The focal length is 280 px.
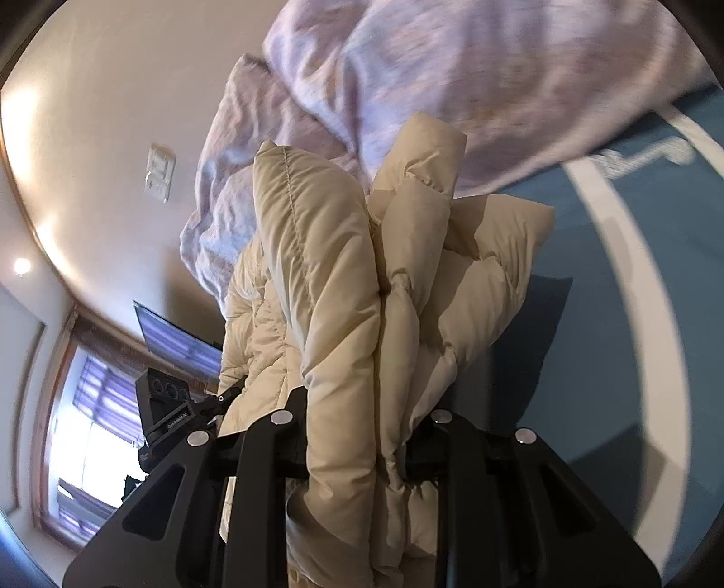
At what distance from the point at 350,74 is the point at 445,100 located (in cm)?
9.7

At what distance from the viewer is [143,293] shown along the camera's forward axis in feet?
3.899

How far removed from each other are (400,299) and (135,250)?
3.966 ft

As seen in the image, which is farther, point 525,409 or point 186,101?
point 186,101

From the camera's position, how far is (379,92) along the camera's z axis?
21.9cm

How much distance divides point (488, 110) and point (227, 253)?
1.786 feet

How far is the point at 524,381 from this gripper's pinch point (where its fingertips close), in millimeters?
104

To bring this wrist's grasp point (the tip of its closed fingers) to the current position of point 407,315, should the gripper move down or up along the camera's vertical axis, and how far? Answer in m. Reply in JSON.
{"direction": "up", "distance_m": 0.031}

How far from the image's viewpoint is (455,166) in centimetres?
9.8

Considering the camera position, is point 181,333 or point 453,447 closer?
point 453,447

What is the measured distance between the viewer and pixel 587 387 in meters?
0.111

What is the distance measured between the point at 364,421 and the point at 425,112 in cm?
25.6

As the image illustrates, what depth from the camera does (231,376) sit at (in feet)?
0.868

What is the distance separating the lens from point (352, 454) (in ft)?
0.198

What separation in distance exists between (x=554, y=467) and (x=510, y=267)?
0.075 m

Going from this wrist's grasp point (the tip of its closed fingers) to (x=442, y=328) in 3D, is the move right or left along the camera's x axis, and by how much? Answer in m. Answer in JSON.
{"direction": "right", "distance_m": 0.025}

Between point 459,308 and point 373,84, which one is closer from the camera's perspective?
point 459,308

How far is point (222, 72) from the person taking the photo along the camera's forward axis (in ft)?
1.041

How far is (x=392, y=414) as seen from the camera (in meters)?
0.067

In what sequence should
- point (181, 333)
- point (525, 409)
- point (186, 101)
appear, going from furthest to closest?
point (181, 333)
point (186, 101)
point (525, 409)

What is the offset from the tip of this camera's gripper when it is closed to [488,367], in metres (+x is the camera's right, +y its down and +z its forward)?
(0.087, 0.015, 0.047)

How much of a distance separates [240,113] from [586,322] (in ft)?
1.526

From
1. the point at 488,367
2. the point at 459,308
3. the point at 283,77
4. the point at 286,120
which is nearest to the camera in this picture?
the point at 459,308

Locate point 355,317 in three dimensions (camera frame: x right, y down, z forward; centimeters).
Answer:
(-0.2, 0.6, 7.1)

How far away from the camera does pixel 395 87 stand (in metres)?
0.207

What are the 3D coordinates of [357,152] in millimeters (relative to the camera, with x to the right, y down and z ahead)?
(-6, -187, 337)

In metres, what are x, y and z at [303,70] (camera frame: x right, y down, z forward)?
(-0.063, -0.245, 0.230)
